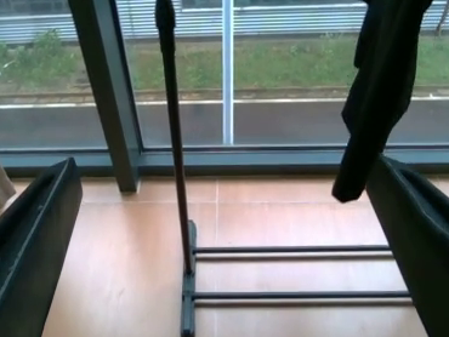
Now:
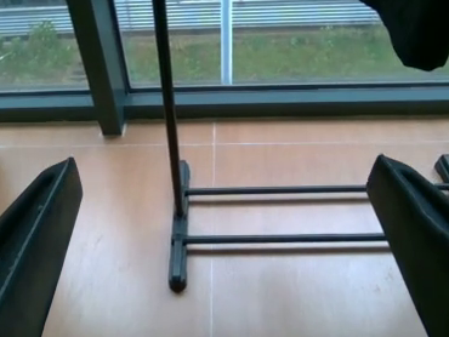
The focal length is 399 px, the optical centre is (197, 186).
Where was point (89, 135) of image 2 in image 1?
[108, 191]
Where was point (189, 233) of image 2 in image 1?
[197, 289]
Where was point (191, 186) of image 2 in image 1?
[197, 244]
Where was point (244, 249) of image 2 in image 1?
[242, 304]
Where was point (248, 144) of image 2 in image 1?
[246, 203]
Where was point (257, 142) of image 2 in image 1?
[255, 201]
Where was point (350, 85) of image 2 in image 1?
[337, 146]
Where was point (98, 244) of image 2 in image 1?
[120, 298]
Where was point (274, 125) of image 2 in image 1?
[270, 183]
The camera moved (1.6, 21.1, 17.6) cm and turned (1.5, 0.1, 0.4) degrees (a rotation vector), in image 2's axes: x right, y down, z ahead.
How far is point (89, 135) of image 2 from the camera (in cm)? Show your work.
In image 1: (108, 191)
Lens distortion: small
Corrected for the turn = (108, 191) rotated by (-1.5, -0.1, -0.4) degrees = (107, 202)
Disparity in y = 202 - 135 = 67 px
Pixels from centre = 202 - 186 = 16 px
Depth = (focal length · move down - pixels from centre · move ahead) / disparity = (399 · 21.1 - 16 · 17.6) / 67 = (8418.9 - 281.6) / 67 = 8137.3 / 67 = 121.5 cm
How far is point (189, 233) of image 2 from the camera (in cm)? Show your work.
In image 1: (197, 289)
Lens distortion: small
Corrected for the turn = (197, 289) rotated by (-1.5, -0.1, -0.4) degrees = (197, 300)
Disparity in y = 300 - 233 = 67 px
Pixels from centre = 300 - 186 = 114 px
Depth = (focal length · move down - pixels from centre · move ahead) / disparity = (399 · 21.1 - 114 · 17.6) / 67 = (8418.9 - 2006.4) / 67 = 6412.5 / 67 = 95.7 cm
